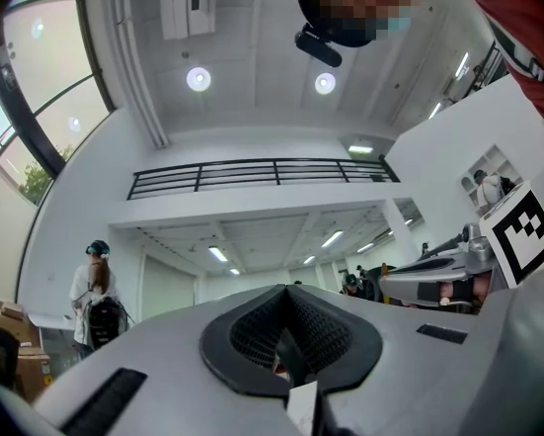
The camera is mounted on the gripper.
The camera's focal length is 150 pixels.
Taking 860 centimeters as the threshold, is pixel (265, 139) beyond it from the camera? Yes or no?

No

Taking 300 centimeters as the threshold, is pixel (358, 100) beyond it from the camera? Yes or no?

Yes

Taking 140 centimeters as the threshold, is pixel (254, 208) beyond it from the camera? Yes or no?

Yes

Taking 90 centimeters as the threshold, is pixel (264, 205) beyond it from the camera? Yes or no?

Yes

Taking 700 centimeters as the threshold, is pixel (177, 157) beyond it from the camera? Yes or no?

No

